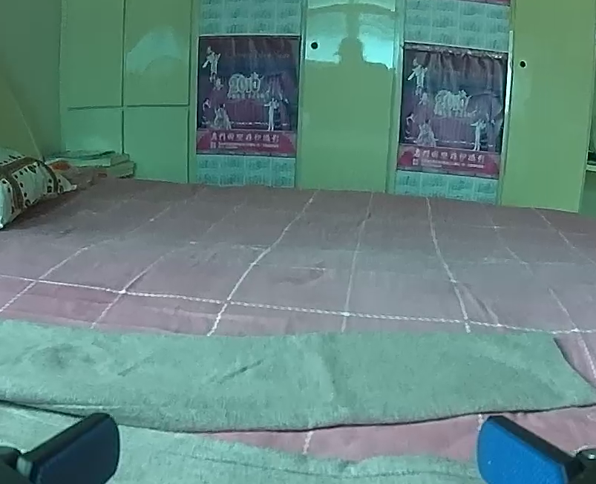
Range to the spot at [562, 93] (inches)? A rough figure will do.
73
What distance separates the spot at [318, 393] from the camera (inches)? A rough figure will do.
20
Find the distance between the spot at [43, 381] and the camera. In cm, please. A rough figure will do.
48
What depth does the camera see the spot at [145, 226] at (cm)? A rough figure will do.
109
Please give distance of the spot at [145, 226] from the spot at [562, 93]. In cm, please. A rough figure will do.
159
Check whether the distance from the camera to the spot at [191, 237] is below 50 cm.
No.
